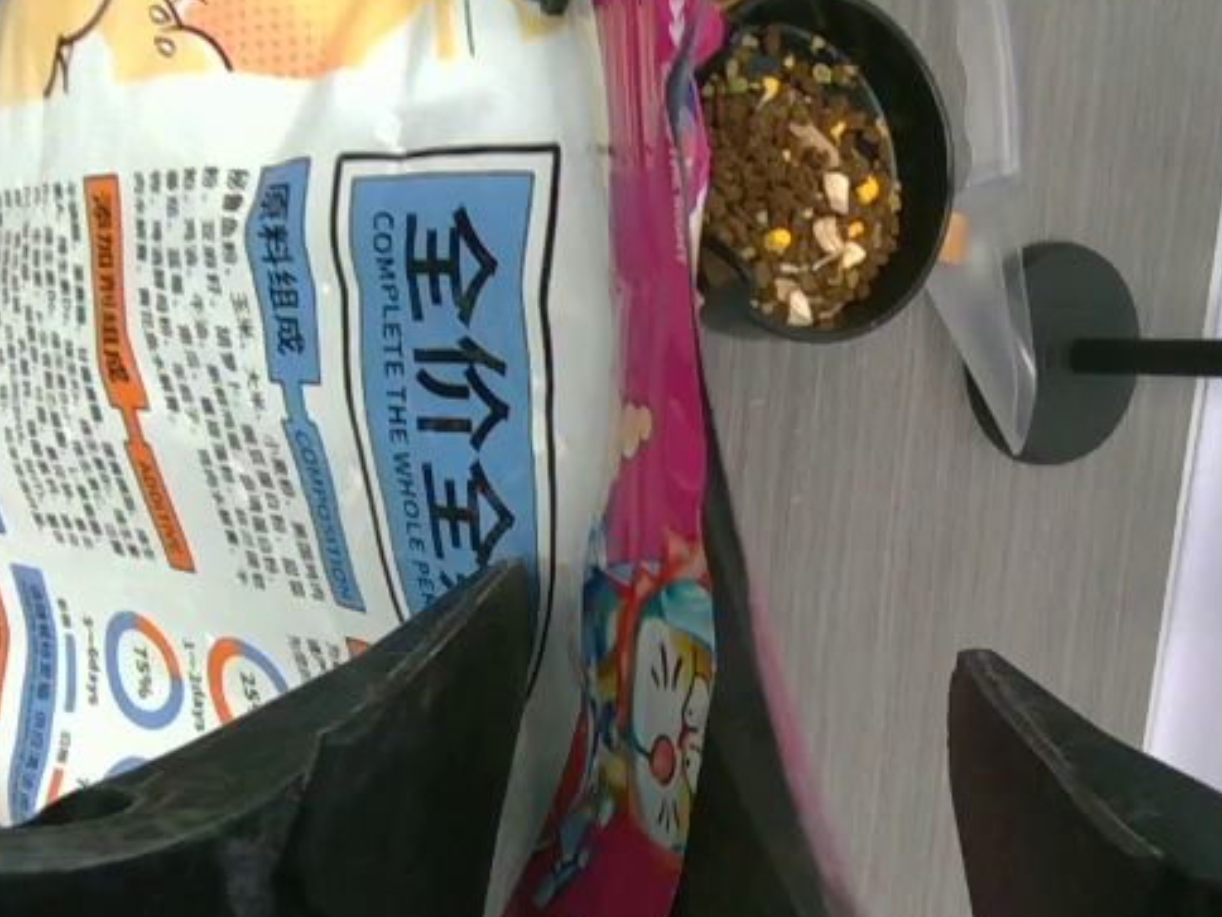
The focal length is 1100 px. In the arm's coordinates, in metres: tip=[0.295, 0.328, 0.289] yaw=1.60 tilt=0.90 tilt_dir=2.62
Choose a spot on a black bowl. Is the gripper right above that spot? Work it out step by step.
Black bowl: pixel (819, 11)
Spot straight below the gripper: (306, 479)
Error right in the image ≈ 0.180 m
Error up in the image ≈ 0.172 m
Image right, in the arm's axes = (cos(yaw), sin(yaw)) = (cos(1.60), sin(1.60)) = (-0.029, 1.000)
Image up, in the arm's axes = (-sin(yaw), cos(yaw)) = (-1.000, -0.029)
Move = error right * image right + error up * image up = 0.180 * (-0.029, 1.000) + 0.172 * (-1.000, -0.029) = (-0.177, 0.175) m
New position = tip + move = (0.295, 0.328) + (-0.177, 0.175) = (0.118, 0.503) m
Length of the move = sqrt((-0.177)^2 + 0.175^2) = 0.249 m
Lined up (within 0.02 m)? 0.249 >= 0.02, so no
